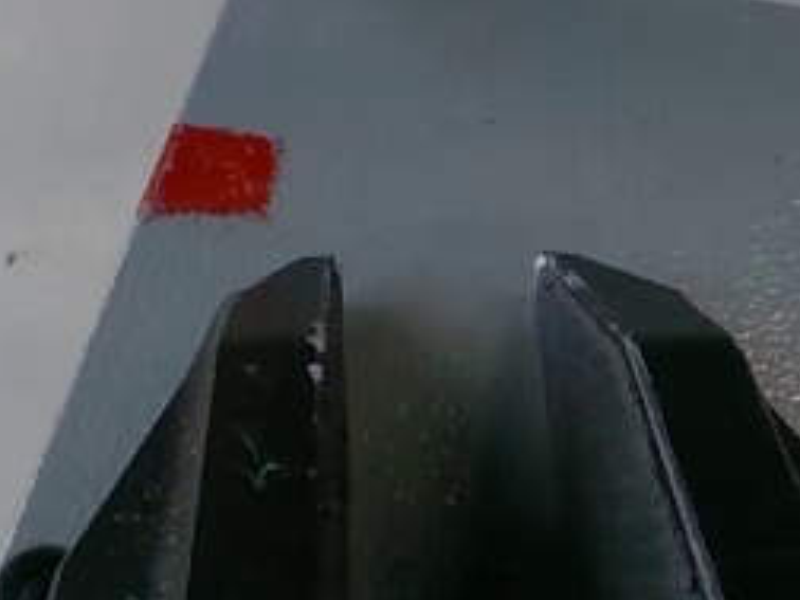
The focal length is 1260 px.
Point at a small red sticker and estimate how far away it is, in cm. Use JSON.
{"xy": [214, 169], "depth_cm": 11.3}
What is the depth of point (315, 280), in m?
0.10
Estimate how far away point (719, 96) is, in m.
0.12
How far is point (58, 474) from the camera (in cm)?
9.5
